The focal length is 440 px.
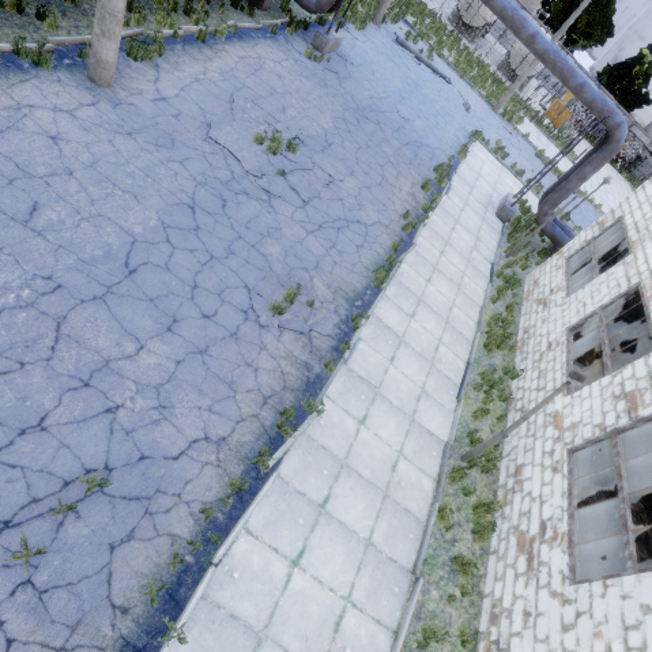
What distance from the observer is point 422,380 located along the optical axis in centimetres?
1024

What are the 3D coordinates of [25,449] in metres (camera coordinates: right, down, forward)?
(-3.74, 1.57, 5.56)

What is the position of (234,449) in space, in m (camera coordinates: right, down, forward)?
(-1.44, 2.00, 6.90)

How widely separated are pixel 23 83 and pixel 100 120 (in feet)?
4.39

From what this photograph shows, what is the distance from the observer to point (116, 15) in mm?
9424

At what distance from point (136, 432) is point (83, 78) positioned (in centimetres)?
830

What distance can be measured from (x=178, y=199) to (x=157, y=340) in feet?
12.0

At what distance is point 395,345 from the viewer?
10.5 meters

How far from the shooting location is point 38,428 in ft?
19.0

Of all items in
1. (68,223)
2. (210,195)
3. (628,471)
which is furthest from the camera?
(628,471)

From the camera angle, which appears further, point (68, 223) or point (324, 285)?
point (324, 285)

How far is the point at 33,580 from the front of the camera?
4.80 meters

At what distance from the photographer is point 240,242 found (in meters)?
9.78

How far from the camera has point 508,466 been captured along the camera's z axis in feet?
31.6

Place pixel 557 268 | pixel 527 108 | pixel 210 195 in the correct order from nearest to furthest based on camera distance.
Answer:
pixel 210 195 → pixel 557 268 → pixel 527 108

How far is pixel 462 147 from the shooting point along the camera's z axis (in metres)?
20.8

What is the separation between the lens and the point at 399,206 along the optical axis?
14.8 m

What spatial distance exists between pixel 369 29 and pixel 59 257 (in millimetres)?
23788

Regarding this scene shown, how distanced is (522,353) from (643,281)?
12.2 feet

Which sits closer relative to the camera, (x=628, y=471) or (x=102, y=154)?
(x=102, y=154)

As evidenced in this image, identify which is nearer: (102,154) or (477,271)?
(102,154)

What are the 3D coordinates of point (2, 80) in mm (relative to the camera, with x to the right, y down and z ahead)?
(-6060, -4552, 9020)

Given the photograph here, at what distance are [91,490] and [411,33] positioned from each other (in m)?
30.9
